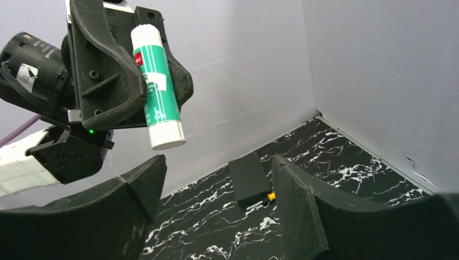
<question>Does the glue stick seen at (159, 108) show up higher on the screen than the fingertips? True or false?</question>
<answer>True.</answer>
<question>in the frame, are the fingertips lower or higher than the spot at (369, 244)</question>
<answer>Higher.</answer>
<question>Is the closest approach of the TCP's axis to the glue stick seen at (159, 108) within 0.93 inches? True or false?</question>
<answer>False.</answer>
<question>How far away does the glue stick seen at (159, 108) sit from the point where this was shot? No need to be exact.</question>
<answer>5 inches.</answer>
